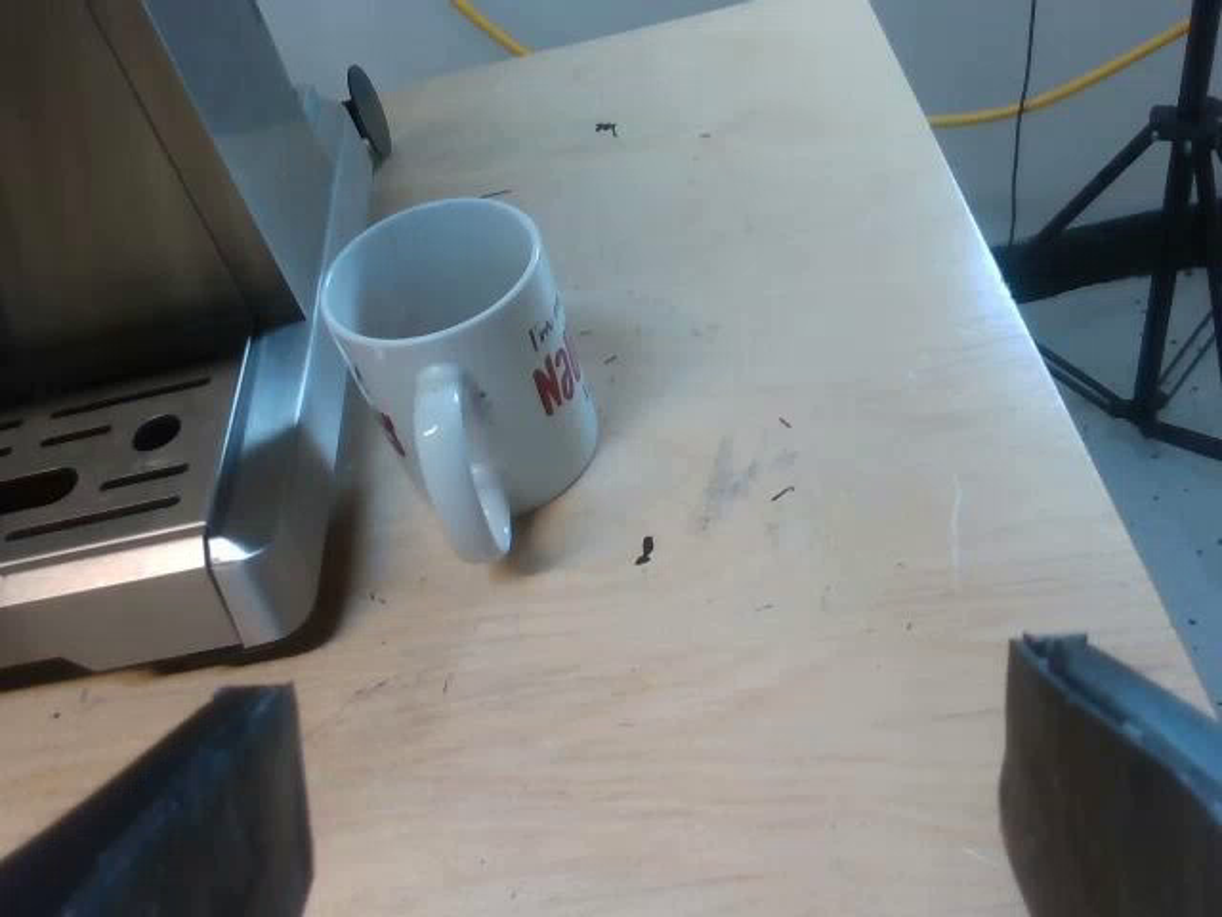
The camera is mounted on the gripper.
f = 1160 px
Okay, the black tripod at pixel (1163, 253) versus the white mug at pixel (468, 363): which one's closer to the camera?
white mug

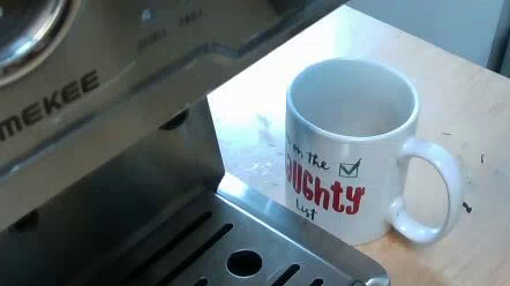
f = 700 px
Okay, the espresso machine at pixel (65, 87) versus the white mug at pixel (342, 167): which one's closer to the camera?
espresso machine

